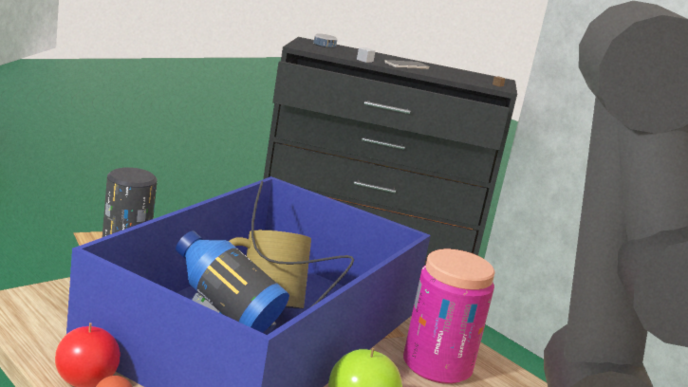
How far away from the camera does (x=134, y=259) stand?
39.38 inches

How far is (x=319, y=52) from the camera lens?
9.644ft

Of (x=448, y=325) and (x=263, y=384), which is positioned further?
(x=448, y=325)

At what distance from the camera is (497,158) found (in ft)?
9.600

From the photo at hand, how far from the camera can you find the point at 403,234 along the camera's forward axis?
113.4 centimetres

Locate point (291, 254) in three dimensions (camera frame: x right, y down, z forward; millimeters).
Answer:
(-65, 76, 1047)

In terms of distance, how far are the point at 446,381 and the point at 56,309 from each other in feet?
1.563

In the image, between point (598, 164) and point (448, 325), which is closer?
point (598, 164)

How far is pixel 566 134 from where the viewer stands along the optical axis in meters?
2.722

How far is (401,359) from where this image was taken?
1048 mm

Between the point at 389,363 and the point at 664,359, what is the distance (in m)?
1.934

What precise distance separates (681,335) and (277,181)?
0.638 metres

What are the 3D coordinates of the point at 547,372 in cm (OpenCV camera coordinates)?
(21.8, 19.2, 90.7)

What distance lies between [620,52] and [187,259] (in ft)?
1.663

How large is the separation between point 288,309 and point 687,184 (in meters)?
0.554

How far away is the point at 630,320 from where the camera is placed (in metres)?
0.811

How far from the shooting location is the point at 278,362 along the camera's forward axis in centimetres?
83.6

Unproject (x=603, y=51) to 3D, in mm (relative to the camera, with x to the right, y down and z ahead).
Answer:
(223, -122, 722)

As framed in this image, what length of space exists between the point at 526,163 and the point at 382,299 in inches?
75.23

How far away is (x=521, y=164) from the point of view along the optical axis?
286.3cm
